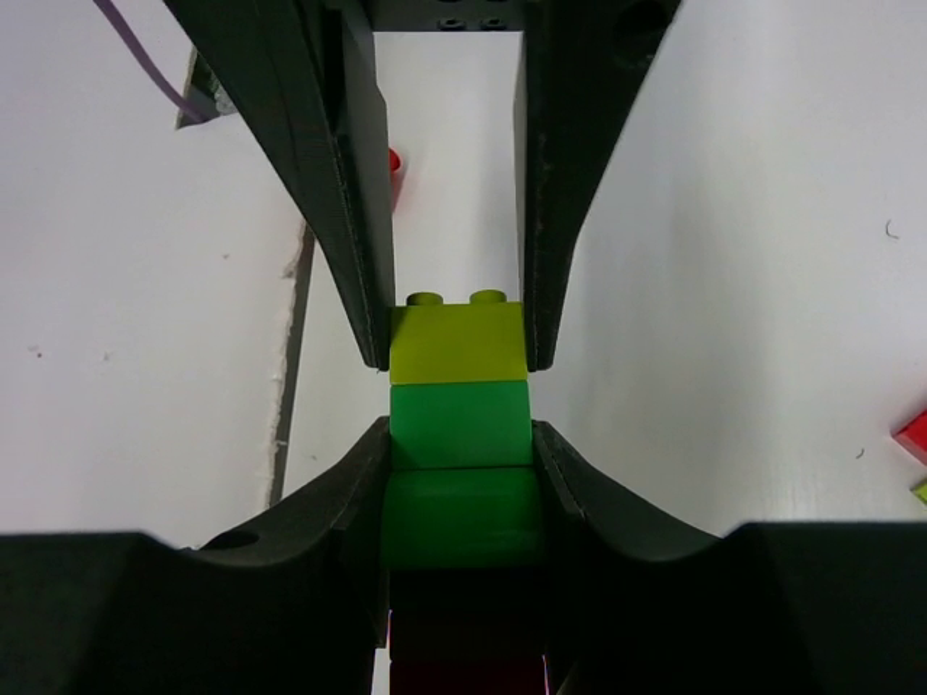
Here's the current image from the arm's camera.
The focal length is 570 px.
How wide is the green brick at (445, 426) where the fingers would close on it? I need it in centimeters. Somewhere near 1.8 centimetres.
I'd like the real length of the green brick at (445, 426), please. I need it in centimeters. Roughly 3.1 centimetres at its longest.
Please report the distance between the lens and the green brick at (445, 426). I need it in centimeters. About 12.7 centimetres.
